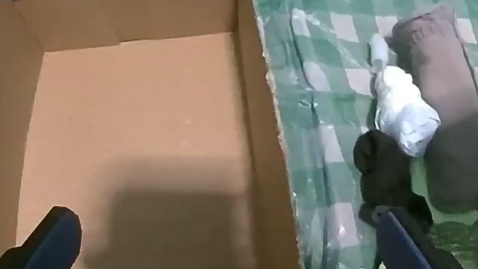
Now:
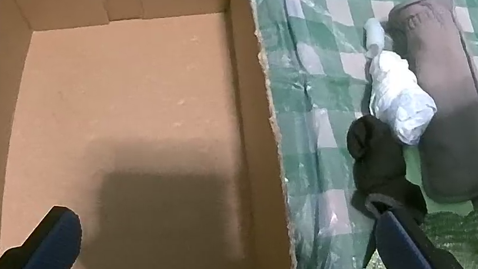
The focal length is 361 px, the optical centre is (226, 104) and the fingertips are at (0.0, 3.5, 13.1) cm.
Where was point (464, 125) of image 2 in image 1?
[468, 135]
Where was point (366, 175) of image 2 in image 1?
[373, 187]
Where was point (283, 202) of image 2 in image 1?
[292, 216]
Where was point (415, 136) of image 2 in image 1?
[420, 149]
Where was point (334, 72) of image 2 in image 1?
[340, 89]
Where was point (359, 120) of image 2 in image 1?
[365, 134]
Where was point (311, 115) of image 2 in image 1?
[318, 131]
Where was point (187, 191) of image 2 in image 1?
[197, 207]
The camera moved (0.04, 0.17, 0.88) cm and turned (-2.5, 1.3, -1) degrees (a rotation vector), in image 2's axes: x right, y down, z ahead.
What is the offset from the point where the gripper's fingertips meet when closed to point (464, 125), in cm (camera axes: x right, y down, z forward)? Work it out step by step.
Same point in image 1: (468, 135)
Lens distortion: too large to triangulate
Depth: about 27.6 cm
Right of the camera: about 21.6 cm
Down from the camera: about 1.9 cm
Offset = (right, down, depth) - fingertips = (21.6, 1.9, 27.6) - (0.0, 3.5, 13.1) = (21.6, -1.6, 14.5) cm
If I closed now, would that point be between the fingertips? no
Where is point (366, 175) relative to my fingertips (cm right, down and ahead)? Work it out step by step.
Same point in image 1: (373, 187)
Lens distortion: too large to triangulate
Depth: about 25.9 cm
Right of the camera: about 10.8 cm
Down from the camera: about 5.4 cm
Offset = (right, down, depth) - fingertips = (10.8, 5.4, 25.9) - (0.0, 3.5, 13.1) = (10.8, 1.9, 12.8) cm
If I closed now, would that point be between the fingertips? no
